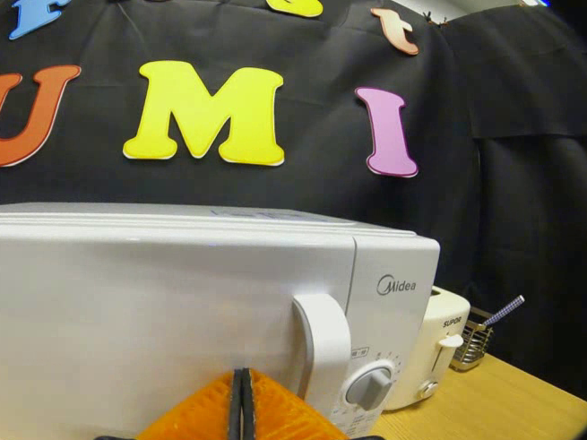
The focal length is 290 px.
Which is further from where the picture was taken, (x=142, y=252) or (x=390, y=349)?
(x=390, y=349)

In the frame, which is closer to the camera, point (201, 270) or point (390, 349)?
point (201, 270)

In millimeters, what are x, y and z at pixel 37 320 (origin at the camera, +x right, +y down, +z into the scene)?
(-110, 47, 80)

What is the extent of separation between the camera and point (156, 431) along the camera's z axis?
0.064 m

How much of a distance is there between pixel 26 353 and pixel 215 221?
123mm

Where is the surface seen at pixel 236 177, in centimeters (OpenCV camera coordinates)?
(-11.8, -10.2, 58.8)

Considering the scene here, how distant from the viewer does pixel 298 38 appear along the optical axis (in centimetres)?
66.3

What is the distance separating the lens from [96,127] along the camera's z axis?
18.25 inches

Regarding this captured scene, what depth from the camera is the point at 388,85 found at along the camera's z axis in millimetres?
729

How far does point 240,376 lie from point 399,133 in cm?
76.2

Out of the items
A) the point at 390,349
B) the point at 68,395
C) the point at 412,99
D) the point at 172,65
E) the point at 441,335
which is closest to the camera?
the point at 68,395

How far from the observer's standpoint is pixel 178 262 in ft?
0.348

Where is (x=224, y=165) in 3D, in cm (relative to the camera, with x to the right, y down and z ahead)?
(-14.1, -13.2, 57.8)

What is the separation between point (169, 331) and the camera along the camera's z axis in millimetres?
106

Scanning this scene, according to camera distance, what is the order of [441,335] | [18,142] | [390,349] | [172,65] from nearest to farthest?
[390,349] < [441,335] < [18,142] < [172,65]

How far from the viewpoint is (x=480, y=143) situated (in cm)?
84.5

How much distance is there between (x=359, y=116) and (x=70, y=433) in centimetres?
80.5

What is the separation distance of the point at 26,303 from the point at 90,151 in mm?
520

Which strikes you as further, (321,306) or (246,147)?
(246,147)

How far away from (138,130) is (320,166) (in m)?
0.405

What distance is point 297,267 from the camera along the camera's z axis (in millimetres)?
127

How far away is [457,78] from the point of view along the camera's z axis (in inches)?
33.47

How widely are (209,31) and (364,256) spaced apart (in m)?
0.756
